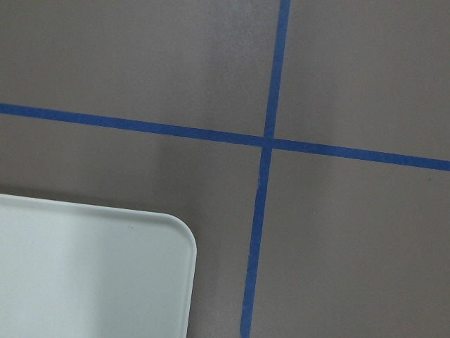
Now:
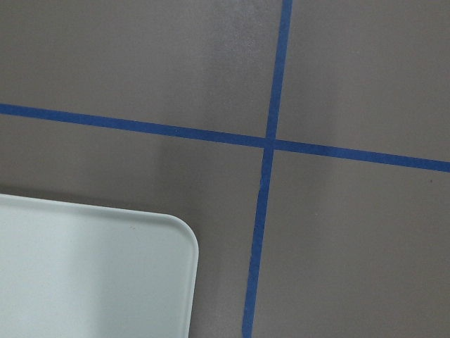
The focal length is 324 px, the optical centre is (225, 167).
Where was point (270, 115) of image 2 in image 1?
[268, 114]
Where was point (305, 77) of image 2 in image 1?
[303, 75]
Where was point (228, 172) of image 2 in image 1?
[226, 172]
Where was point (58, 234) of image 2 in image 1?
[55, 234]
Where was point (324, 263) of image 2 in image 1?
[322, 262]
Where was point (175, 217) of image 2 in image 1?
[173, 216]
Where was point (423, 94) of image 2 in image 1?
[421, 92]
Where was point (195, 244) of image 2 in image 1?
[193, 244]
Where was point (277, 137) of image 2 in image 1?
[275, 136]
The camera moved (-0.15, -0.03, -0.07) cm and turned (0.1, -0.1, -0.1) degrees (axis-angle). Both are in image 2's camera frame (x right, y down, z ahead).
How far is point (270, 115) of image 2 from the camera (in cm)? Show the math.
In image 1: (268, 114)
Lens distortion: small
With the camera's turn undone = (268, 114) rotated by (-0.1, 0.1, 0.1) degrees = (269, 115)
Parallax in x = 269 - 270 = -1 px, too small to triangulate
Depth by eye ≈ 32.2 cm
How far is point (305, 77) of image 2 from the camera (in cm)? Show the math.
In image 1: (303, 75)
Lens distortion: small
With the camera's turn undone = (303, 75) rotated by (-0.1, 0.1, 0.1) degrees = (304, 76)
Parallax in x = 304 - 305 = -1 px, too small to triangulate
Depth by eye ≈ 32.6 cm
